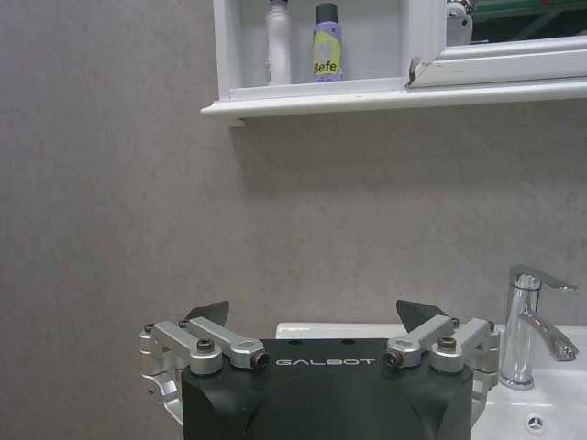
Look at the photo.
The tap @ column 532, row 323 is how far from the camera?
51.0 cm.
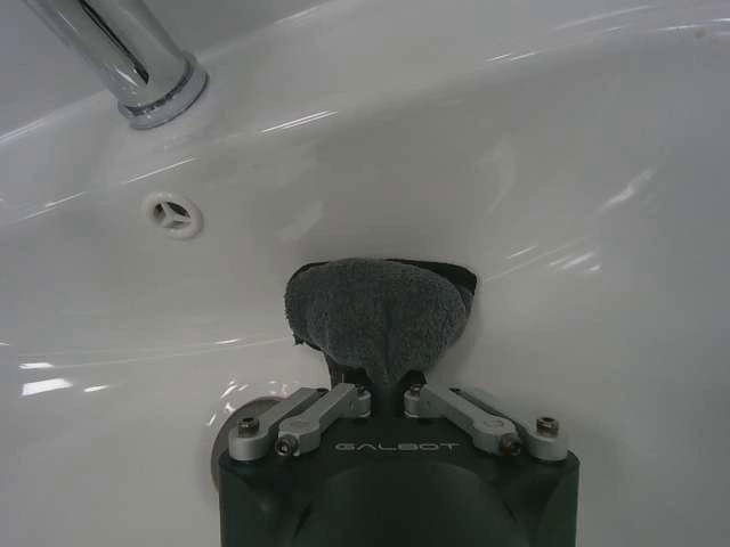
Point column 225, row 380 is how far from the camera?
26.3 cm.
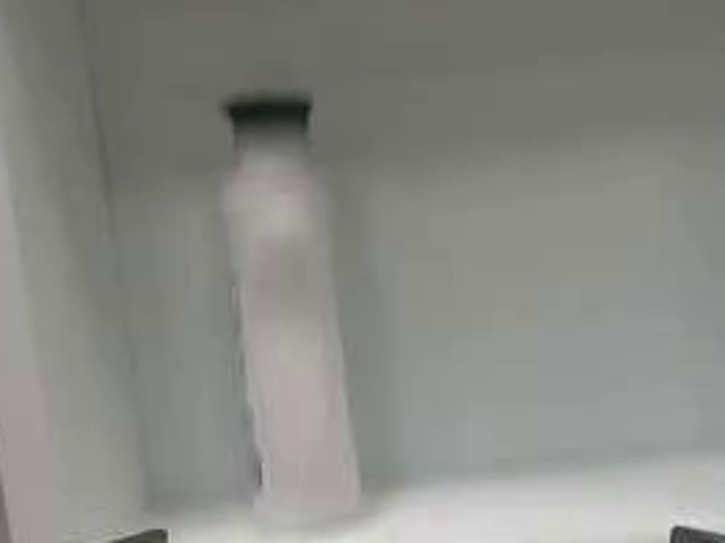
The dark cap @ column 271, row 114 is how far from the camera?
36.2 cm.
